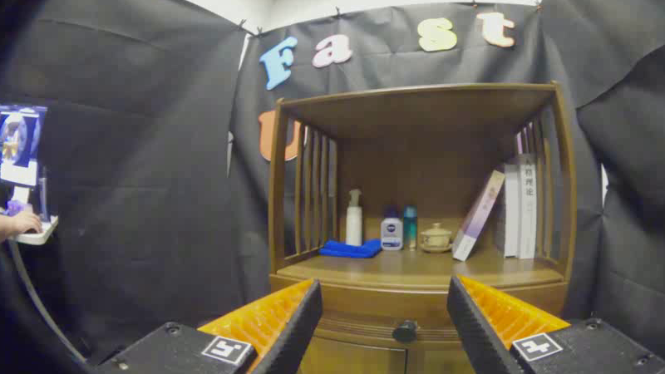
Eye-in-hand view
Prompt: Would you say the spot at column 171, row 140 is behind the spot at column 343, row 195, depth-wise, from the camera's view?
Response: yes

Prompt: Please report the distance between the lens and the spot at column 427, row 243.
Response: 65.6 cm

Prompt: I need to know: is the spot at column 370, row 227 nearer the camera than the spot at column 494, row 7 is?
Response: yes

Prompt: Which one is farther, camera-wise: the spot at column 425, row 17 or the spot at column 564, row 64?
Response: the spot at column 425, row 17

Prompt: What's the spatial distance between the spot at column 425, row 17 and the spot at column 171, row 140?
Response: 160.9 cm

